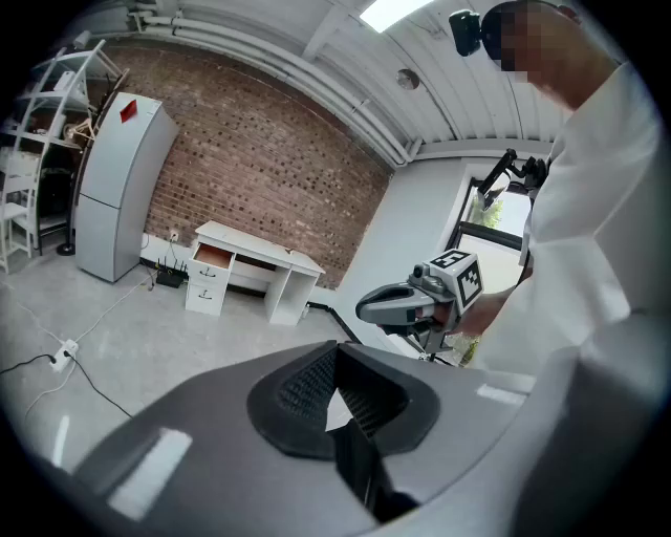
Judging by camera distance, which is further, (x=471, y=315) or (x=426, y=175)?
(x=426, y=175)

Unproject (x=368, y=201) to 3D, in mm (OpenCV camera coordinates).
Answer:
(504, -964, 2277)

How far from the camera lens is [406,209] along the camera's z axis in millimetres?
1988

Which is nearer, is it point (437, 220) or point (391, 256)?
point (437, 220)

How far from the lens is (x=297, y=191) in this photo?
1764 mm

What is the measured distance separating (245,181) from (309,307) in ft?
6.251

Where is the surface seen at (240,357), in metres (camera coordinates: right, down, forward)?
(-0.736, 0.716, 1.024)

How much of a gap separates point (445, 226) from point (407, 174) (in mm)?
1121

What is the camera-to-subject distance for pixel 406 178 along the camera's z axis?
2.103 metres

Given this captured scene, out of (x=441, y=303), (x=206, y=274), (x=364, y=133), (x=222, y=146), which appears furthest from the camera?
(x=364, y=133)

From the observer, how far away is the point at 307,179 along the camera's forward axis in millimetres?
1768

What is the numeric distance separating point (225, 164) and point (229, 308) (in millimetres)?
1522

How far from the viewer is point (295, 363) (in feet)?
0.245

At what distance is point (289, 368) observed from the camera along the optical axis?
0.069 metres

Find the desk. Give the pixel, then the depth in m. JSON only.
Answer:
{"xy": [256, 252], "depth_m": 1.224}

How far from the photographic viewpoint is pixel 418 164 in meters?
1.975

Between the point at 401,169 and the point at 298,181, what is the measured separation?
5.496 feet

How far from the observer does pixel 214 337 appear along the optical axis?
1.042m
